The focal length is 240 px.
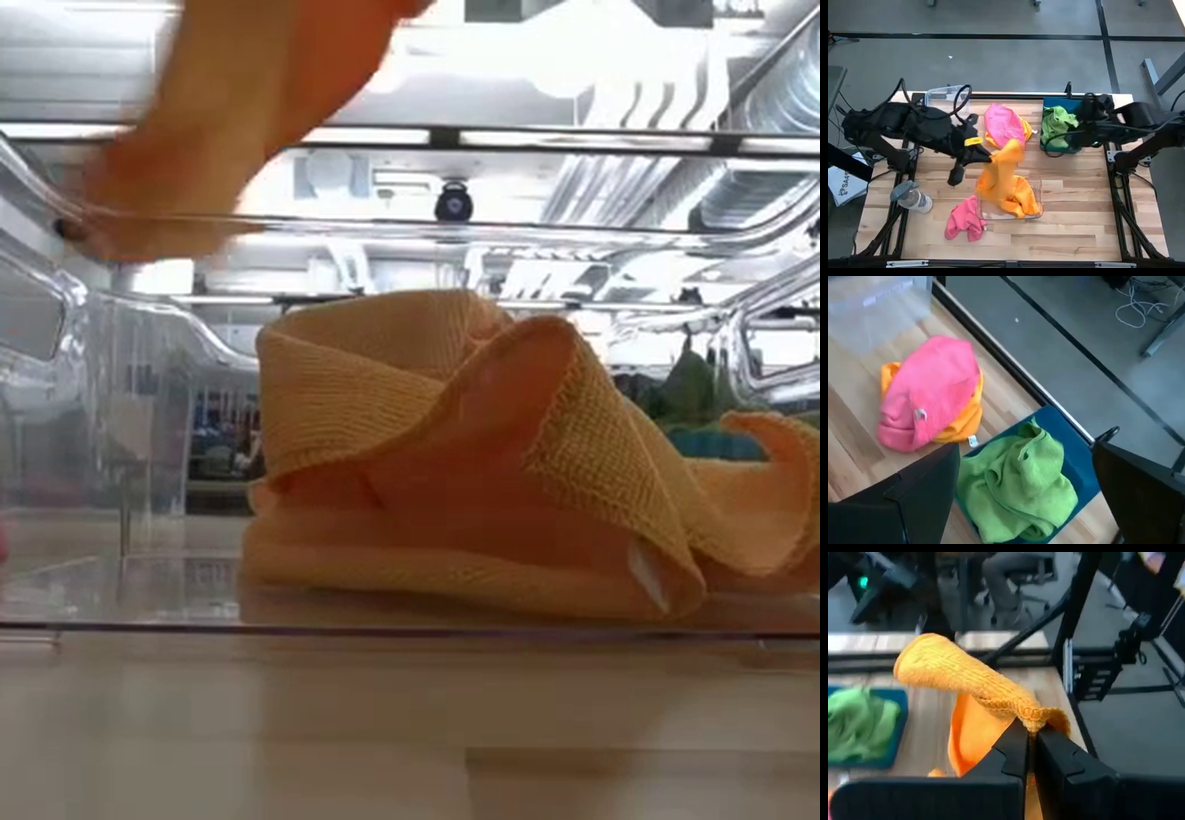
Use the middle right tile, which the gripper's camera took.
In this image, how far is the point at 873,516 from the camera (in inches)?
1.90

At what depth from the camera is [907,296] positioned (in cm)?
49.6

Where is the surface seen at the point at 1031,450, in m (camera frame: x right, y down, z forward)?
(0.039, 0.063, 0.379)

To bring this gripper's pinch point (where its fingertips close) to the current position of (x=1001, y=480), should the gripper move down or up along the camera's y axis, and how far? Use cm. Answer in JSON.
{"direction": "down", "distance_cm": 9.4}

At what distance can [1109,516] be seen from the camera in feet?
1.569

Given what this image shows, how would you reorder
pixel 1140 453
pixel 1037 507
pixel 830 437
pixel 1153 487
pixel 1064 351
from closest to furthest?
pixel 1153 487
pixel 1037 507
pixel 830 437
pixel 1140 453
pixel 1064 351

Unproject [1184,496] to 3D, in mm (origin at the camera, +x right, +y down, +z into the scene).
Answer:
(45, 22, 60)

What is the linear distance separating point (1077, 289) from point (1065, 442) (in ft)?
7.621

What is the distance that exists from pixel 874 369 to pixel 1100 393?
162.6 centimetres

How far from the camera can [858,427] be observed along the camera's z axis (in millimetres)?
437

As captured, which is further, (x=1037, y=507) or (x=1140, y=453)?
(x=1140, y=453)

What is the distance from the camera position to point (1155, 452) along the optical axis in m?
1.684

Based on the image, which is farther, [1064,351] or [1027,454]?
[1064,351]

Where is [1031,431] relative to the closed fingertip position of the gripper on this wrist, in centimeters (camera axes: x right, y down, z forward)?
(3.5, 2.1, 33.7)

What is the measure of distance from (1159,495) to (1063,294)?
250.9cm

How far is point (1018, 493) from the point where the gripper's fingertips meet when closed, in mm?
282

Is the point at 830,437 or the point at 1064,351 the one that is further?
the point at 1064,351

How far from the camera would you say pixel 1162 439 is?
5.754ft

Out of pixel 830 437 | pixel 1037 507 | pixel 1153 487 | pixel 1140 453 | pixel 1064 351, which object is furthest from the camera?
pixel 1064 351

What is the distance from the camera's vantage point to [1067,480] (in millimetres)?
419

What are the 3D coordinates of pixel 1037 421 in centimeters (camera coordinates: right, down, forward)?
(6.1, 2.3, 47.9)

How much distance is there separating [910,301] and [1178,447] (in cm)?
199.3

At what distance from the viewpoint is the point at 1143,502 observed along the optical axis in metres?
0.073

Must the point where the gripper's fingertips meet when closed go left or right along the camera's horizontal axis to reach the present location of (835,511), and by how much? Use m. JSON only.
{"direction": "left", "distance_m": 0.038}

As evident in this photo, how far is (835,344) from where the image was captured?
502 mm

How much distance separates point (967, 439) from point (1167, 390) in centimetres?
210.8

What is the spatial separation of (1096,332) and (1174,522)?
7.558 feet
